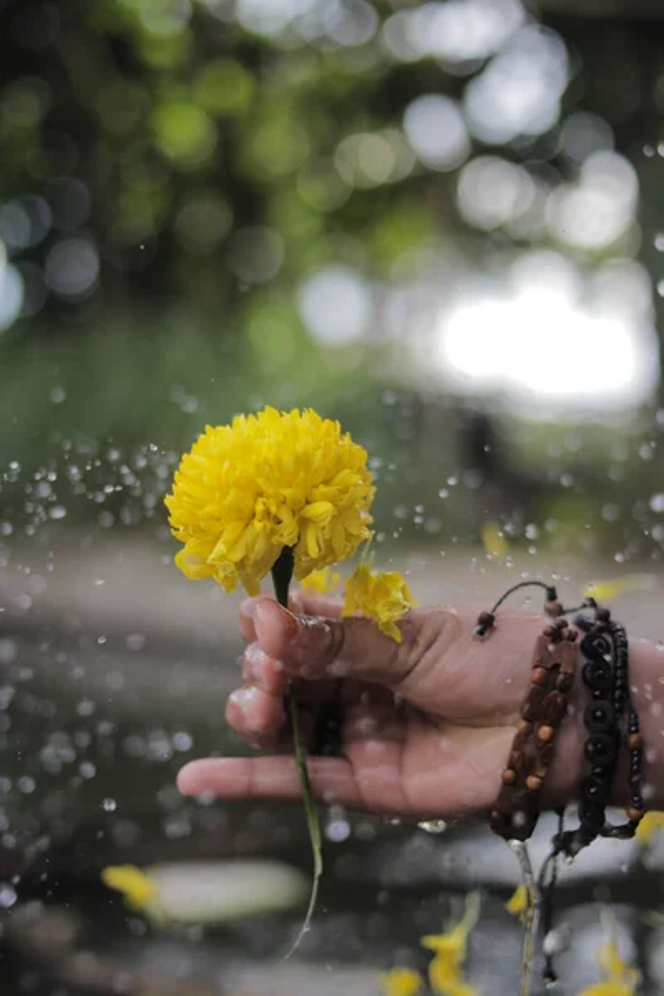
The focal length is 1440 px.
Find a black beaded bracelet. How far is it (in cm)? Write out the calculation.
Pixel: (606, 732)
Edges: (603, 835), (606, 610)
Size in the image = √((606 − 603)² + (835 − 610)²) = 225 px
True size ≈ 6.9 cm
Depth = focal length × true size / size in the image = 1440 × 6.9 / 225 = 44.2 cm
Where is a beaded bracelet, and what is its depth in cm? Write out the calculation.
Pixel: (535, 721)
Edges: (515, 837), (551, 588)
Size in the image = √((551 − 515)² + (837 − 588)²) = 252 px
True size ≈ 7.6 cm
Depth = focal length × true size / size in the image = 1440 × 7.6 / 252 = 43.4 cm
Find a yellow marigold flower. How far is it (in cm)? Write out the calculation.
Pixel: (269, 497)
Edges: (171, 528), (366, 465)
Size in the image = √((366 − 171)² + (528 − 465)²) = 205 px
True size ≈ 5.5 cm
Depth = focal length × true size / size in the image = 1440 × 5.5 / 205 = 38.6 cm
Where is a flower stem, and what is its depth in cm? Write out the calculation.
Pixel: (299, 749)
Edges: (283, 550), (296, 948)
Size in the image = √((296 − 283)² + (948 − 550)²) = 398 px
True size ≈ 11.3 cm
Depth = focal length × true size / size in the image = 1440 × 11.3 / 398 = 40.9 cm
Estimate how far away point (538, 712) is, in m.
0.436
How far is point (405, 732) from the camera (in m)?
0.465
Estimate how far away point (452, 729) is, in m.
0.461
